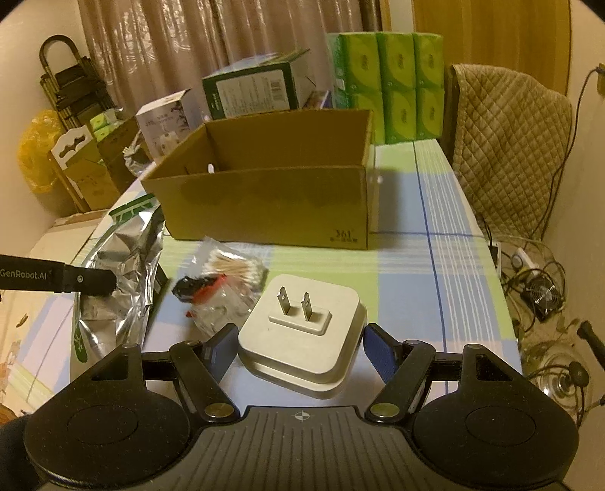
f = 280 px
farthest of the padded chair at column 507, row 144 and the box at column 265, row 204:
the padded chair
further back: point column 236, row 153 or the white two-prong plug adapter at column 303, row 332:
point column 236, row 153
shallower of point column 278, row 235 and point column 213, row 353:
point column 213, row 353
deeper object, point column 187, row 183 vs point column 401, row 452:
point column 187, row 183
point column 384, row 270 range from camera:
13.9 in
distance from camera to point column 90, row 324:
6.6 in
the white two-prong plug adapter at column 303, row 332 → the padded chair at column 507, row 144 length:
31.3 in
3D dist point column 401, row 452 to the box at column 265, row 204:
13.3 in
